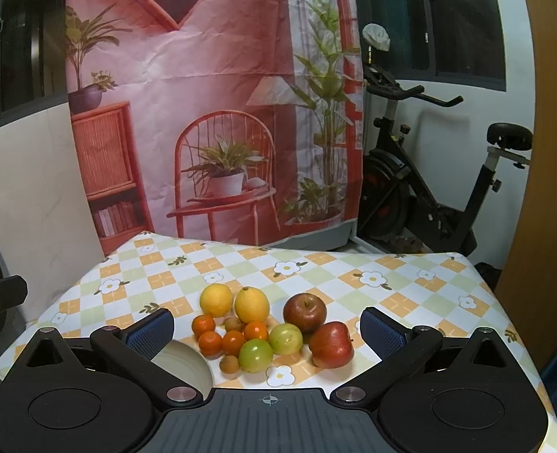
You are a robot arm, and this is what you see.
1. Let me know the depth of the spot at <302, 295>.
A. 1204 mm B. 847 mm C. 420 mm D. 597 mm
C.
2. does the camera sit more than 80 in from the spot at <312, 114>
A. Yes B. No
B.
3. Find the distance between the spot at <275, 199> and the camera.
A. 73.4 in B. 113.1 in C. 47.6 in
C.
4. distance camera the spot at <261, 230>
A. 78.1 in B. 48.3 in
B.
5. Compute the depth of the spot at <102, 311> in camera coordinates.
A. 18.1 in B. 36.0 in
A.
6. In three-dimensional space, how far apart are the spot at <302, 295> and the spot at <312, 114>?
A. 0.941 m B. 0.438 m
A.
